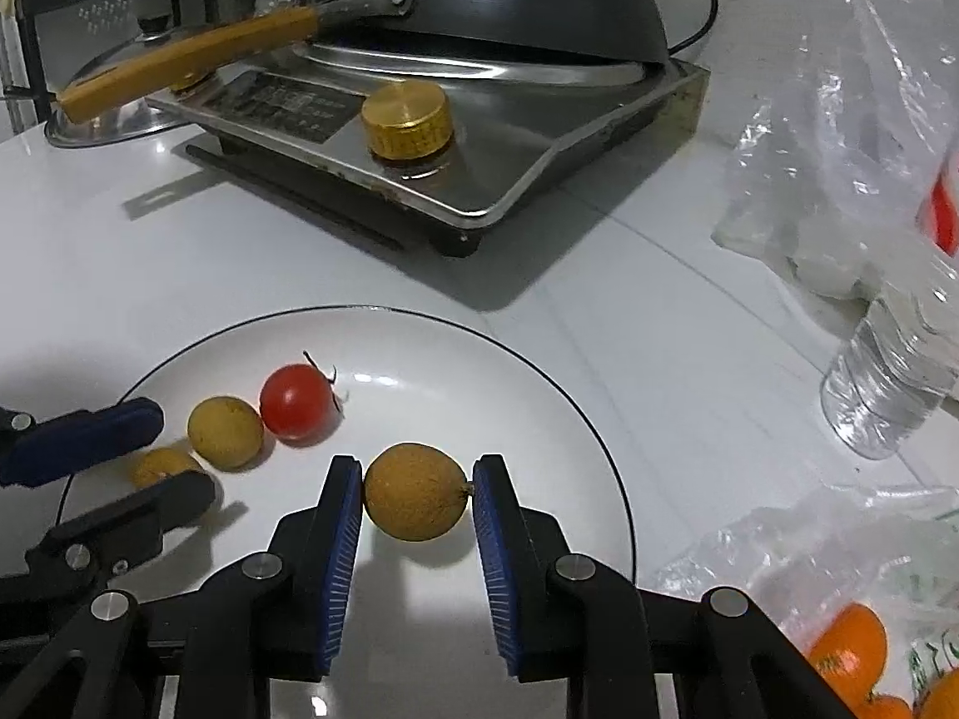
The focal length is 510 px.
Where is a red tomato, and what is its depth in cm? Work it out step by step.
Pixel: (295, 393)
Edge pixels: (268, 429), (323, 374)
Size in the image = √((323 − 268)² + (429 − 374)²) = 78 px
Actual size ≈ 2.7 cm
Distance from the camera = focal length × actual size ÷ size in the image = 510 × 2.7 ÷ 78 = 17.7 cm
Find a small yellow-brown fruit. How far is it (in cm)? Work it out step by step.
Pixel: (415, 490)
Edge pixels: (368, 469), (460, 516)
Size in the image = √((460 − 368)² + (516 − 469)²) = 103 px
Actual size ≈ 2.5 cm
Distance from the camera = focal length × actual size ÷ size in the image = 510 × 2.5 ÷ 103 = 12.4 cm
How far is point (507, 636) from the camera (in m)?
0.072
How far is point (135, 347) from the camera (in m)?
0.224
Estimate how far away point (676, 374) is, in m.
0.221
